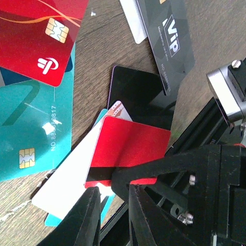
The approach-axis offset between the TCP and the plain black card at (140,94) is 8 cm.
Laterally, the plain black card at (140,94) lies away from the gripper tips by 2 cm right.
The approach depth from the fingertips to the teal card at (15,133) is about 2 cm.
